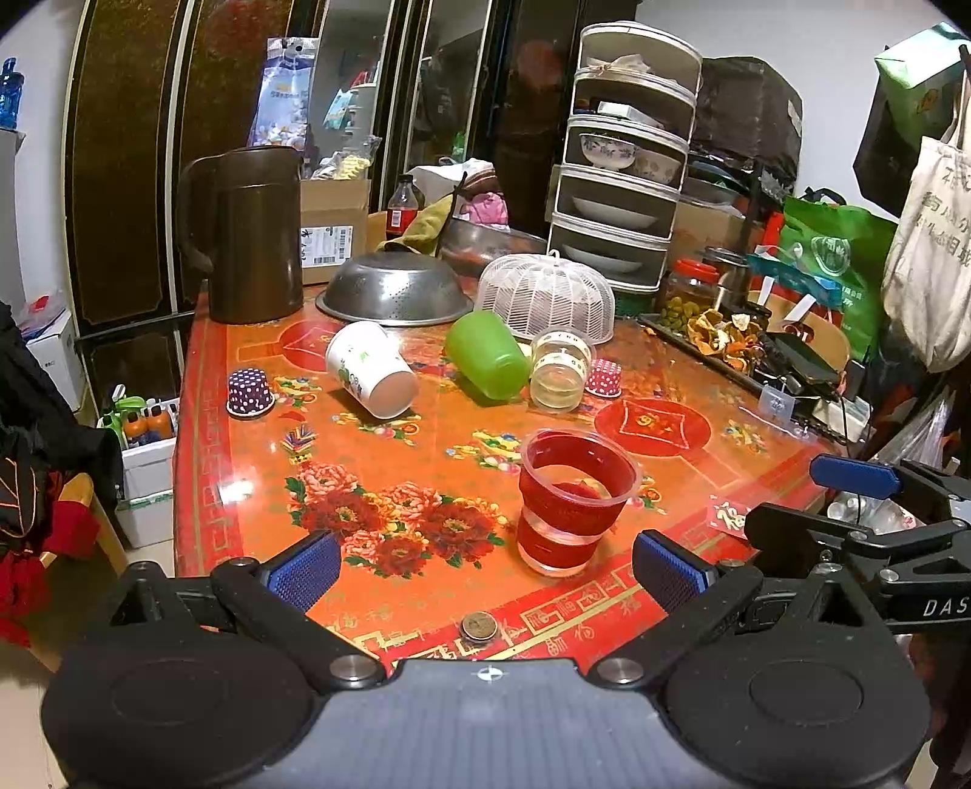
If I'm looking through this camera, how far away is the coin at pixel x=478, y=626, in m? 0.244m.
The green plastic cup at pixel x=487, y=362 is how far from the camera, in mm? 447mm.
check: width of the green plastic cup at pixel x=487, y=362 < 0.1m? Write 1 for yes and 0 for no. 1
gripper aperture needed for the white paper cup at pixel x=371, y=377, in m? 0.065m.
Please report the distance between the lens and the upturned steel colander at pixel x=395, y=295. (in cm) 63.4cm.
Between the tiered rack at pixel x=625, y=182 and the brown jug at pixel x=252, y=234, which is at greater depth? The tiered rack.
